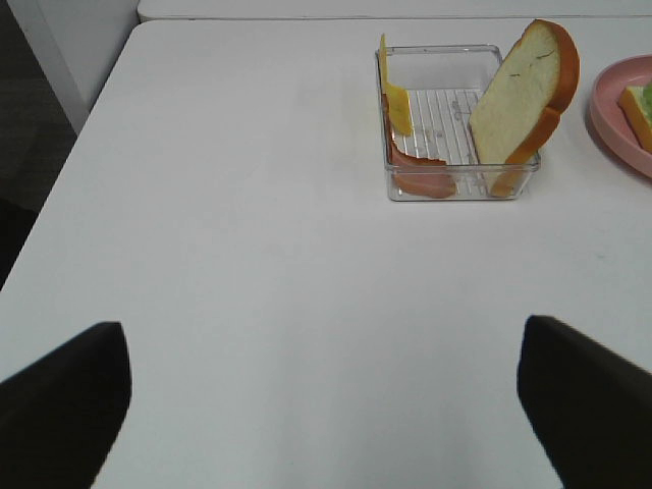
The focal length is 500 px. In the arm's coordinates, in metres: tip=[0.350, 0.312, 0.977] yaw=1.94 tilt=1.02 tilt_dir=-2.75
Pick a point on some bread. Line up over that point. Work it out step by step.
Bread: at (525, 102)
Going straight down, the gripper lands: below the picture
Offset right in the picture ≈ 0.169 m
Offset up in the picture ≈ 0.295 m
Picture right, in the arm's axes = (cos(yaw), sin(yaw)) = (cos(1.94), sin(1.94)) = (-0.361, 0.933)
Picture up, in the arm's axes = (-sin(yaw), cos(yaw)) = (-0.933, -0.361)
Move = offset right · picture right + offset up · picture up = 0.169 · (-0.361, 0.933) + 0.295 · (-0.933, -0.361) = (-0.336, 0.051) m
Goal = tip + move = (0.350, 0.312) + (-0.336, 0.051) = (0.014, 0.363) m
Distance to move = √((-0.336)² + 0.051²) = 0.340 m
Lined up already (within 0.02 m)? 0.340 ≥ 0.02, so no
